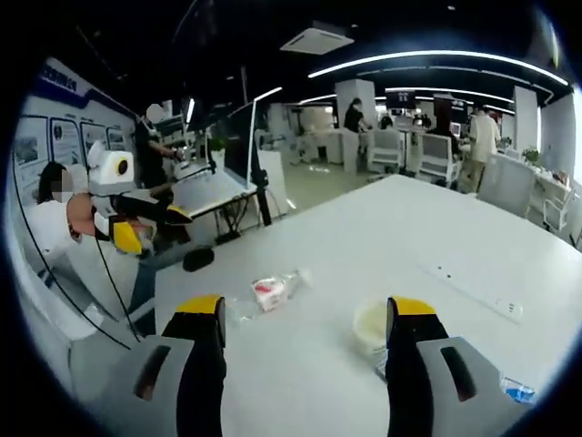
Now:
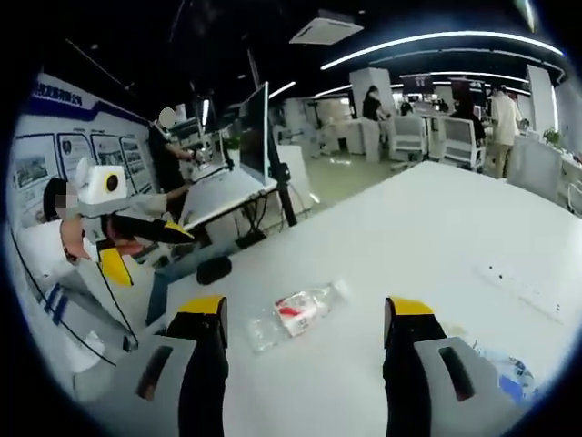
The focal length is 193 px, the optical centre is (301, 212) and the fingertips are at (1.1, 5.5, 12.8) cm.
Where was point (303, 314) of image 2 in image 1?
[273, 291]
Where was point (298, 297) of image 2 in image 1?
[270, 281]
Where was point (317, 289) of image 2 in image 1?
[286, 276]
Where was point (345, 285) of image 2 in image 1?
[310, 275]
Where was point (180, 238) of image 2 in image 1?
[181, 220]
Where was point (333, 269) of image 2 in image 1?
[302, 263]
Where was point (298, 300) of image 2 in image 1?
[270, 282]
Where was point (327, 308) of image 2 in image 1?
[292, 289]
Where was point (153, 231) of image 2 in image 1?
[156, 212]
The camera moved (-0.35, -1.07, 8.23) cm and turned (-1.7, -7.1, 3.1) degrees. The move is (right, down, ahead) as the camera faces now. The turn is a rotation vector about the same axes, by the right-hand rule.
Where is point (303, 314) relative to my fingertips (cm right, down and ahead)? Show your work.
In image 1: (273, 291)
Lens distortion: too large to triangulate
Depth by eye ≈ 23.9 cm
Right of the camera ≈ 0.3 cm
Down from the camera ≈ 14.1 cm
From the fingertips = (right, down, depth) - fingertips = (0.3, 14.1, 23.9) - (1.1, 5.5, 12.8) = (-0.8, 8.6, 11.1) cm
If I closed now, would that point be between the fingertips? no
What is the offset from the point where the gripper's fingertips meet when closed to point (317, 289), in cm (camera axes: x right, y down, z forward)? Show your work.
In image 1: (286, 276)
Lens distortion: too large to triangulate
Depth by eye ≈ 27.5 cm
Right of the camera ≈ 2.5 cm
Down from the camera ≈ 11.8 cm
From the fingertips = (right, down, depth) - fingertips = (2.5, 11.8, 27.5) - (1.1, 5.5, 12.8) = (1.4, 6.3, 14.7) cm
If I closed now, would that point be between the fingertips? no
